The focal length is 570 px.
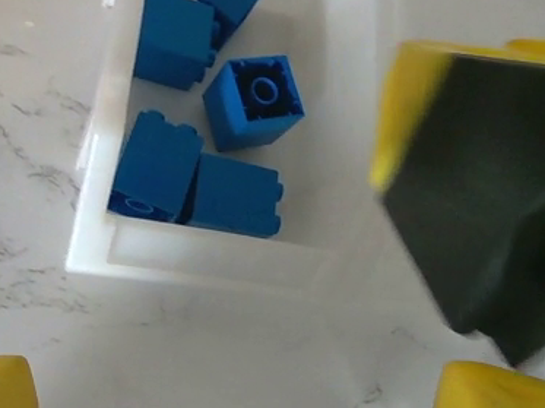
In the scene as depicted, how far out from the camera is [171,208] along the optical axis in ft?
0.79

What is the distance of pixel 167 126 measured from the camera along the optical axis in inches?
9.85

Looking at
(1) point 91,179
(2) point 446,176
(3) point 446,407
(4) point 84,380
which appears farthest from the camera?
(4) point 84,380

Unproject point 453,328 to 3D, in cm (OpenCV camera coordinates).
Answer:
(3.7, 2.6, 12.1)

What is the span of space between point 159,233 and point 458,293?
135 millimetres

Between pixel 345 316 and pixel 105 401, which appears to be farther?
pixel 345 316

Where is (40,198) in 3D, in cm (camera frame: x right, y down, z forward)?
(-10.5, -0.3, 25.2)

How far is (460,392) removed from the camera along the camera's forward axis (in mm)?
87

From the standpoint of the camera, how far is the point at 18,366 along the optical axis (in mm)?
86

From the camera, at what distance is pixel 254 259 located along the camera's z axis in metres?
0.24

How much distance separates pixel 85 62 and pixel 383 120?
0.20m

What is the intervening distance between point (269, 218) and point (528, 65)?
0.17 meters

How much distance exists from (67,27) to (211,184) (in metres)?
0.11

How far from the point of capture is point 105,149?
19.7cm

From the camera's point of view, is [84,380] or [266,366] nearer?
[84,380]

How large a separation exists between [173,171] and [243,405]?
115mm

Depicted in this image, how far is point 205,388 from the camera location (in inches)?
10.32

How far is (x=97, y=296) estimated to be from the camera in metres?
0.25

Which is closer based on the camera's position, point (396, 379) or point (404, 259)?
point (404, 259)

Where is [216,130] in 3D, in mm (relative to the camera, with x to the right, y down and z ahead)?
(-28, -36, 282)

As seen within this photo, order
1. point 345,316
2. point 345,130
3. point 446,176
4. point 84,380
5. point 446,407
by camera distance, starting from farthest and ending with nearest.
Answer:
point 345,316, point 345,130, point 84,380, point 446,176, point 446,407

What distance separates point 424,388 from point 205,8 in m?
0.23

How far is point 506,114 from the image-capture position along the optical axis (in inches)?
4.12
